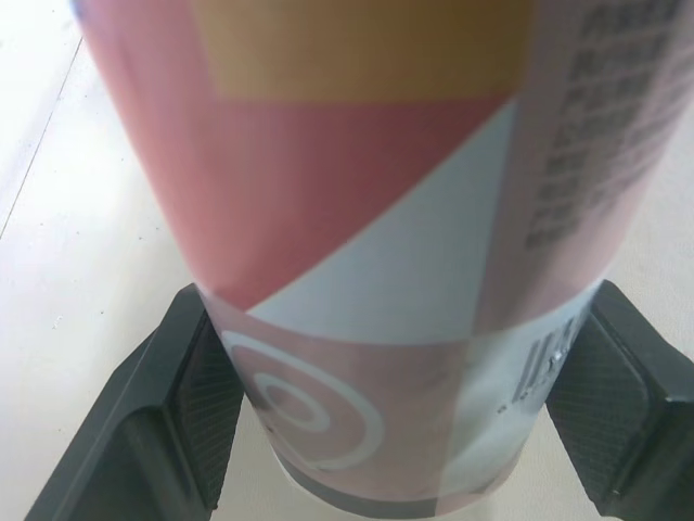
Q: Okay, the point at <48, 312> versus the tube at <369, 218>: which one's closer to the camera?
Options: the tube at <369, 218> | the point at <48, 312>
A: the tube at <369, 218>
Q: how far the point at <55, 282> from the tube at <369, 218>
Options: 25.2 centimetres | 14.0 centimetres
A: 14.0 centimetres
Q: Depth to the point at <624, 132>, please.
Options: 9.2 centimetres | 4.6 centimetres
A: 4.6 centimetres
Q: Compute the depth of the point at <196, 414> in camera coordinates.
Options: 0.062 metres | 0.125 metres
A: 0.062 metres
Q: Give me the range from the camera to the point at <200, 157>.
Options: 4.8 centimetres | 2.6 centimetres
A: 4.8 centimetres
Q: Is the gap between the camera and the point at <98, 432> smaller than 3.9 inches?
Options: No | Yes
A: Yes
